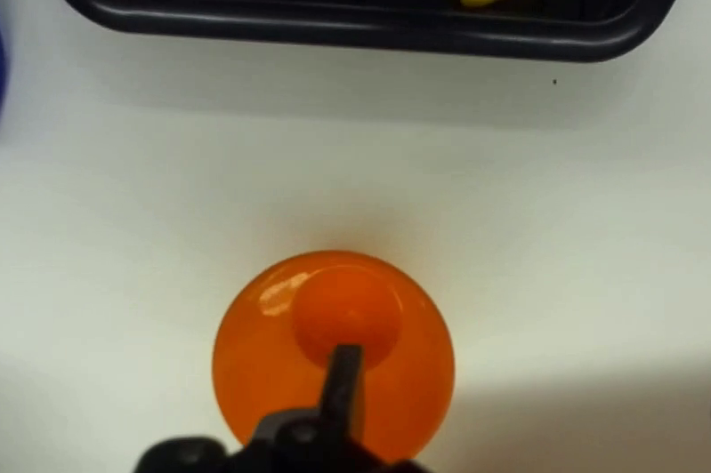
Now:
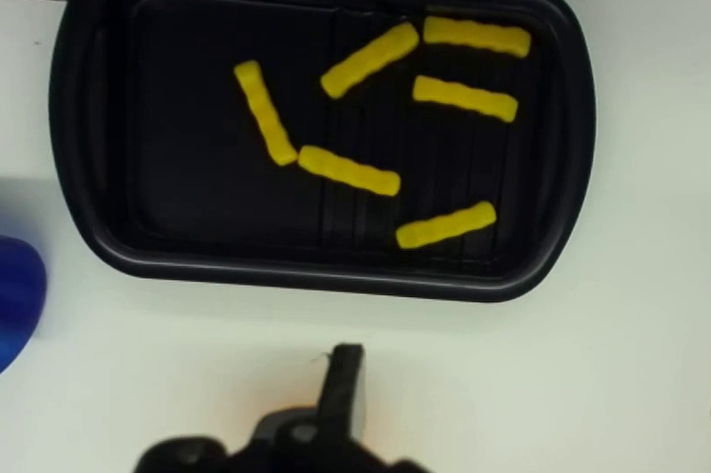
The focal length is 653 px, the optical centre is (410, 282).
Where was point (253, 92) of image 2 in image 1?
out of view
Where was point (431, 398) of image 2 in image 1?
[504, 219]
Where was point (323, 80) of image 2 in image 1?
out of view
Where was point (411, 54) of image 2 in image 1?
out of view
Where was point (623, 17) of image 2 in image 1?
out of view
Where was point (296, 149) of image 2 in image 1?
out of view
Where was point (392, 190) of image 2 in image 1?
out of view
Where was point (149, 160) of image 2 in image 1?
out of view
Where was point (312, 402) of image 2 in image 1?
[350, 226]
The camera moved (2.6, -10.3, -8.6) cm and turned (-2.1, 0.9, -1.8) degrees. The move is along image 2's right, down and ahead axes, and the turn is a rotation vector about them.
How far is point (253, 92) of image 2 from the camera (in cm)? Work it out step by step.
Match in image 1: out of view, so can't triangulate
Depth by eye ≈ 33.2 cm
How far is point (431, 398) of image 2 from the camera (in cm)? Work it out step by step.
Match in image 1: (504, 219)
Lens distortion: small
Without the rotation = (504, 219) rotated by (2.1, -0.9, 1.8) degrees = (496, 198)
Shift in y = 198 - 398 = -200 px
Pixels from centre = 198 - 282 = -84 px
Depth = (focal length × move down - pixels from centre × move ahead) / shift = (653 × (-10.3) - (-84) × (-8.6)) / (-200) = (-6725.9 - 722.4) / (-200) = -7448.3 / (-200) = 37.2 cm
